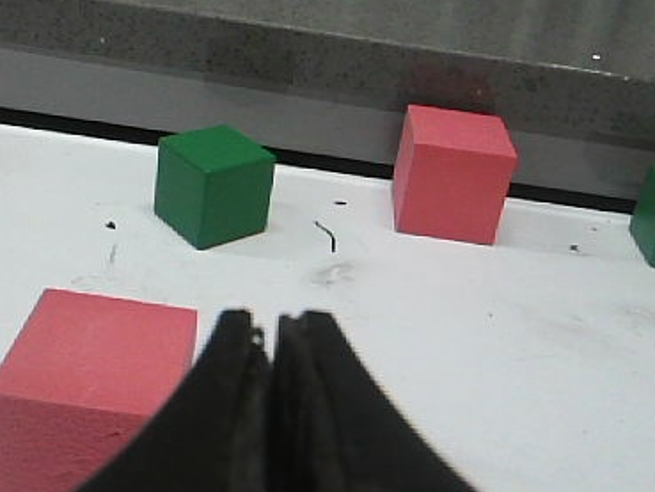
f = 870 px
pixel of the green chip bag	No green chip bag in view
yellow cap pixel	No yellow cap in view
